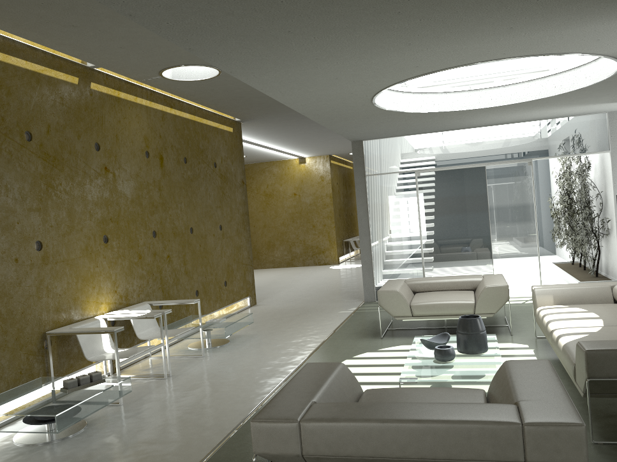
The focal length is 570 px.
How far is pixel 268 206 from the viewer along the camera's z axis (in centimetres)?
1742

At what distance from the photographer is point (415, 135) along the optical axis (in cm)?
915

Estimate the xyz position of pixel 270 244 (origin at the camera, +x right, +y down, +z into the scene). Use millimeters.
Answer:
(-1180, 412, 17471)

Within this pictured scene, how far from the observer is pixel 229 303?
9127 mm

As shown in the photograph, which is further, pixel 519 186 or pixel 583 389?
pixel 519 186

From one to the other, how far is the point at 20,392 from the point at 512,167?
725cm

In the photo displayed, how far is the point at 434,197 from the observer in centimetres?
908

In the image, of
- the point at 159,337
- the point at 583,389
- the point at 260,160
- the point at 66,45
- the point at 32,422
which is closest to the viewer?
the point at 583,389

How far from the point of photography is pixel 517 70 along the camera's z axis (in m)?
6.41

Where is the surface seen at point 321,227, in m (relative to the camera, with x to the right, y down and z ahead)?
(0.40, -0.10, 17.01)

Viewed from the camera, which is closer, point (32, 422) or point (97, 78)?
point (32, 422)

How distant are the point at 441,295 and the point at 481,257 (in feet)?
7.96

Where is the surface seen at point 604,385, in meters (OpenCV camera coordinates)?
(1.80, 0.94, 3.44)

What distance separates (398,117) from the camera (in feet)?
24.1

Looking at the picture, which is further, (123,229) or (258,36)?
(123,229)

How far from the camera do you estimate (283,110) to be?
938 cm

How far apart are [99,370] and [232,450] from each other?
273cm

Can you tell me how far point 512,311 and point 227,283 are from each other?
432 cm

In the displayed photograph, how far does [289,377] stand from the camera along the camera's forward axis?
538 centimetres

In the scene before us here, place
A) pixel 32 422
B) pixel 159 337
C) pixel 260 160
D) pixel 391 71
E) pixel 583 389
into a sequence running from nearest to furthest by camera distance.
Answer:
pixel 583 389, pixel 32 422, pixel 391 71, pixel 159 337, pixel 260 160

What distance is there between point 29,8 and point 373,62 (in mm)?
2710

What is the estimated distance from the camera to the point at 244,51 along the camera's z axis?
13.0ft

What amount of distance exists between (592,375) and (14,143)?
485cm
